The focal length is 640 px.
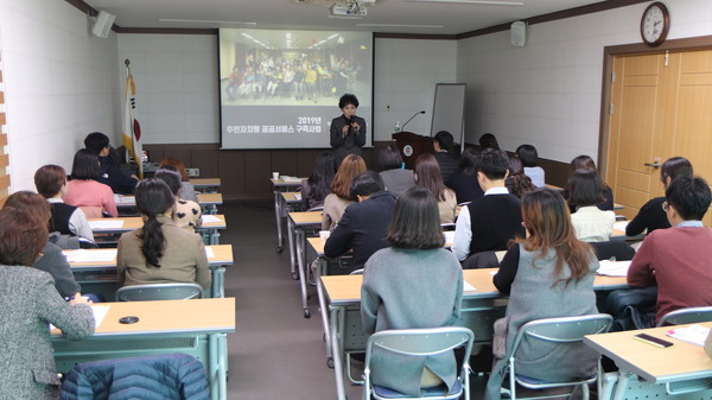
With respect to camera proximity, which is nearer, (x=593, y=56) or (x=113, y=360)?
(x=113, y=360)

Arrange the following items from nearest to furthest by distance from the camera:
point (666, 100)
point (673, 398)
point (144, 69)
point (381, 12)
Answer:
point (673, 398) → point (666, 100) → point (381, 12) → point (144, 69)

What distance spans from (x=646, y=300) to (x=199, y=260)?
2165mm

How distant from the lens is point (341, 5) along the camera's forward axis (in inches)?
267

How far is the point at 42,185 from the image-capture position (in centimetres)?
391

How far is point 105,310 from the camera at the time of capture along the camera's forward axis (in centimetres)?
265

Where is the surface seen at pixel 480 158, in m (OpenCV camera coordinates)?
(0.71, -0.24, 3.65)

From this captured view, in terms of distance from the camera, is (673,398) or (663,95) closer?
(673,398)

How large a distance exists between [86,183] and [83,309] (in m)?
2.82

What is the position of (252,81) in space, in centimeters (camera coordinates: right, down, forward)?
(-156, -178, 957)

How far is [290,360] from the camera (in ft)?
13.0

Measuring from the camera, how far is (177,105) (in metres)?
9.60

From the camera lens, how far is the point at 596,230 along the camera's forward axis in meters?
3.78

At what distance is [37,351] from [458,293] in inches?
62.9

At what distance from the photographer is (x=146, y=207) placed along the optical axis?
303 centimetres

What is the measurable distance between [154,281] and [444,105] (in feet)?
24.5

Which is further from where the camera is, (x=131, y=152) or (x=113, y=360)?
(x=131, y=152)

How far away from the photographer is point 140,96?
943cm

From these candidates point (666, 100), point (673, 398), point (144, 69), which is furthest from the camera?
point (144, 69)

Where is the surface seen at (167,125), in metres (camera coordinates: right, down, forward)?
(-2.84, -1.13, 9.62)

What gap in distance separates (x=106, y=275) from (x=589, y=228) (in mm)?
2858

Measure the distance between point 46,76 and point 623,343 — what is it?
4.96 metres

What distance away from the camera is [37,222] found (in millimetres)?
2244
